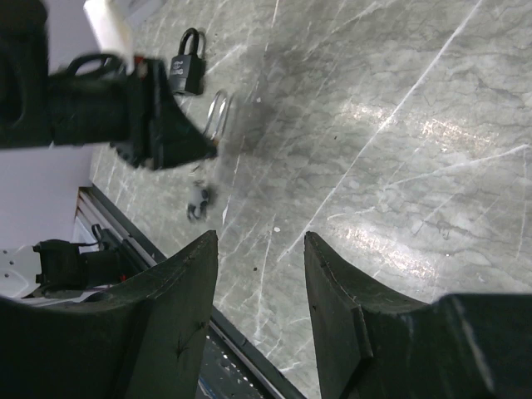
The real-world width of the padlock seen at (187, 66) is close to 4.5 centimeters.
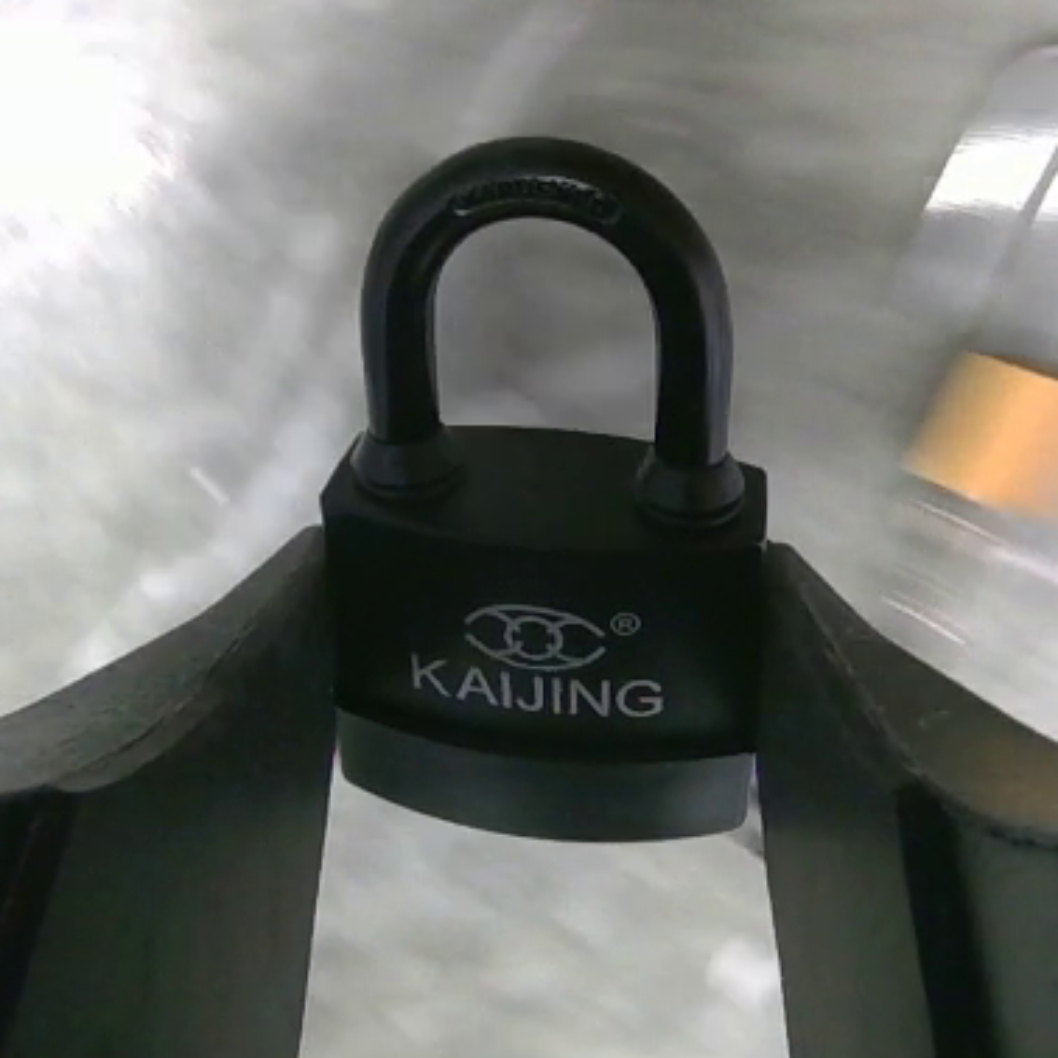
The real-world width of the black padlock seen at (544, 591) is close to 5.2 centimeters.
